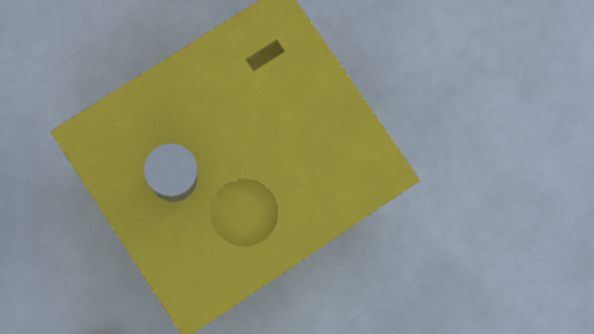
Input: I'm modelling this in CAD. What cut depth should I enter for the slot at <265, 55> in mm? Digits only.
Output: 8
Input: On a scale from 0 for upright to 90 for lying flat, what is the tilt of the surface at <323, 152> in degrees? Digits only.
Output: 90
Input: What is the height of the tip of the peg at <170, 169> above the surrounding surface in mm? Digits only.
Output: 25
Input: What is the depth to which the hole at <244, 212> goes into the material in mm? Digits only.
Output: 4
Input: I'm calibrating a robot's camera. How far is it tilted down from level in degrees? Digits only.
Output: 79
